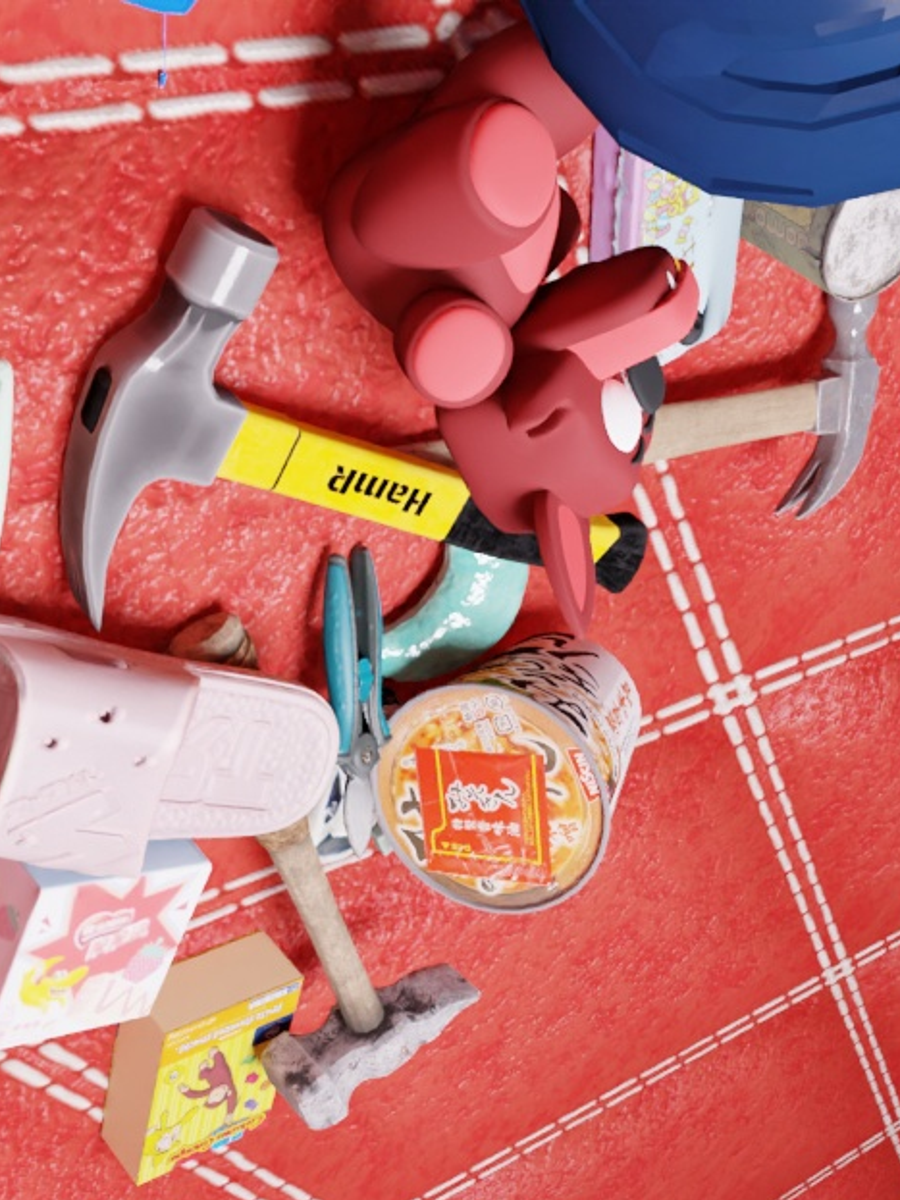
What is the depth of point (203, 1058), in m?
0.958
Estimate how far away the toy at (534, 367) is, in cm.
68.4
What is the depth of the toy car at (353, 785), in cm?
91.6
